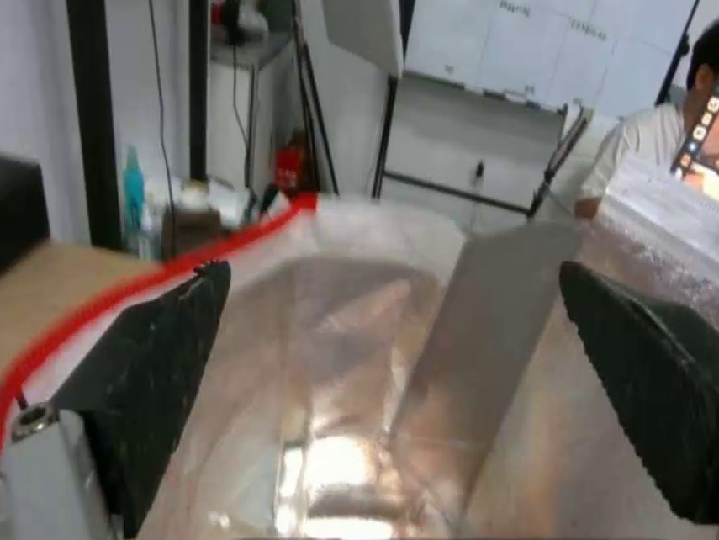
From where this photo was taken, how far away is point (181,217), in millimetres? Approximately 1033 millimetres.
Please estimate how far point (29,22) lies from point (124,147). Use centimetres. 30.7 centimetres or so.
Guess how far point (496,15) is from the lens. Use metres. Around 2.472 metres.
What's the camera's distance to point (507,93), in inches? Approximately 102.3 inches.
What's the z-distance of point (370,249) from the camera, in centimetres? It's roughly 25.8 centimetres from the lens.
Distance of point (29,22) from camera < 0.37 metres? No
